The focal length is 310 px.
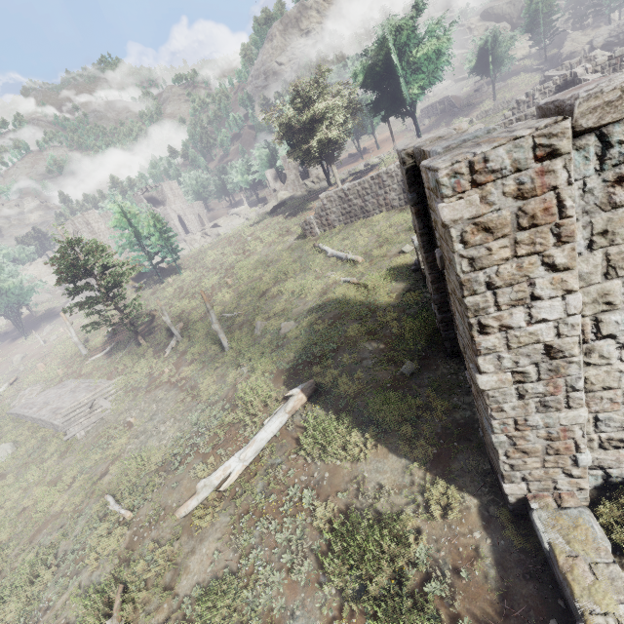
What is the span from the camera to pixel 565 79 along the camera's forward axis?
22922 millimetres

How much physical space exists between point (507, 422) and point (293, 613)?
5.77m

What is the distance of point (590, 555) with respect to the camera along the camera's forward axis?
465 cm

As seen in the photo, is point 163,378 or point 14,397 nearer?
point 163,378

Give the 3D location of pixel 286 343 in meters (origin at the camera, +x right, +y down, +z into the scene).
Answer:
(-1.19, 1.46, 14.34)

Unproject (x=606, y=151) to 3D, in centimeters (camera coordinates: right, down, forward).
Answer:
(324, -176, 342)

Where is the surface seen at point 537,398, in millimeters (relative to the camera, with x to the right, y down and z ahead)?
(3397, 1299, 4695)

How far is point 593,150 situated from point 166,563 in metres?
11.9

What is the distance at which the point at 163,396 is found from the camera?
57.7 feet

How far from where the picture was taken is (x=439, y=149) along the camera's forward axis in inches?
174

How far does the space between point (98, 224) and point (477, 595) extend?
50019mm

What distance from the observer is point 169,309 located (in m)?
29.6

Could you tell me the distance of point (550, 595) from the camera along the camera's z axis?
504cm

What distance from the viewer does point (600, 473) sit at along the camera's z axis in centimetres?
565

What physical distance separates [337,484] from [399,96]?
1310 inches

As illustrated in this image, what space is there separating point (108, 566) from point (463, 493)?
986 centimetres

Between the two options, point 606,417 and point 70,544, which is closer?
point 606,417

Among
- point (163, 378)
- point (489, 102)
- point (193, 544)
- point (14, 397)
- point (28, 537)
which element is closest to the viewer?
point (193, 544)

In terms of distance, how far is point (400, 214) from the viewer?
871 inches

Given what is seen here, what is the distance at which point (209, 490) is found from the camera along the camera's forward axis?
30.0 feet

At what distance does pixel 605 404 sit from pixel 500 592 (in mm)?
3660

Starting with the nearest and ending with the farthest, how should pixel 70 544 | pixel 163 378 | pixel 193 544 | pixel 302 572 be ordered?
1. pixel 302 572
2. pixel 193 544
3. pixel 70 544
4. pixel 163 378

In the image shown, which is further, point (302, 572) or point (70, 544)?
point (70, 544)
